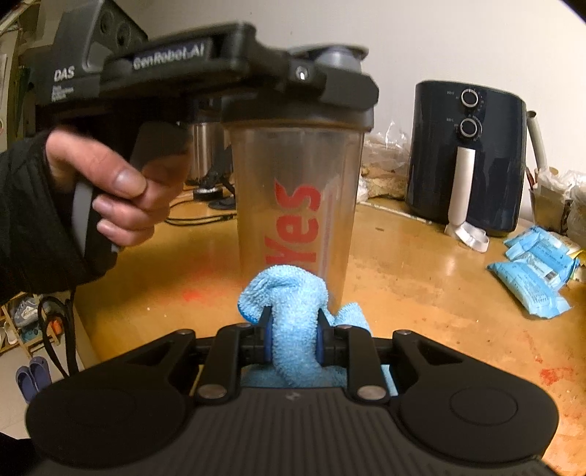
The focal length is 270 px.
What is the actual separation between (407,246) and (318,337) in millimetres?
315

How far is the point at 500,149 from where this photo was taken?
0.36 meters

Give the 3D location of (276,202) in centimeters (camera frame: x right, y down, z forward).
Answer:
(-0.7, -2.3, 14.2)

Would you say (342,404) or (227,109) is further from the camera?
(227,109)

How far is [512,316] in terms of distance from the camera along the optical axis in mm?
207

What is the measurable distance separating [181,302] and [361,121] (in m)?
0.22

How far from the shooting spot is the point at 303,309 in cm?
11.4

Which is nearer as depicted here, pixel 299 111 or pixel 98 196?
pixel 299 111

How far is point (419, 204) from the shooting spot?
497mm

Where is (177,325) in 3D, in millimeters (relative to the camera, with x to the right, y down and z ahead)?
(-95, 66, 209)

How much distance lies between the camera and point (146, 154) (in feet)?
0.45

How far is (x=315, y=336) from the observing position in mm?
109

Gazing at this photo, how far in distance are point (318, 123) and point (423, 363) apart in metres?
0.10

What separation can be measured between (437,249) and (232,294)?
300mm

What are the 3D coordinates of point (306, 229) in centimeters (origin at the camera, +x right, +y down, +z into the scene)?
(0.9, -1.0, 14.7)

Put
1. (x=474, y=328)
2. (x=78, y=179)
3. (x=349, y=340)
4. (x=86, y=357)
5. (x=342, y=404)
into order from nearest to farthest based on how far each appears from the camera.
(x=342, y=404)
(x=349, y=340)
(x=78, y=179)
(x=86, y=357)
(x=474, y=328)

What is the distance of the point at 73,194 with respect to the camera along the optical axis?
0.14 m

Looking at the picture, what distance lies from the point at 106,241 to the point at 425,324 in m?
0.26

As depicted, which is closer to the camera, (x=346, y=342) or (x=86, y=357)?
(x=346, y=342)

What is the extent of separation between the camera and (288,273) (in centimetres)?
12.3

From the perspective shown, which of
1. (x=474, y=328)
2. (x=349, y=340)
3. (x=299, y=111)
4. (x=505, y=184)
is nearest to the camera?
(x=349, y=340)

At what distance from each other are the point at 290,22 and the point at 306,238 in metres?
1.28

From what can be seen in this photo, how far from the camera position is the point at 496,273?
0.28 m
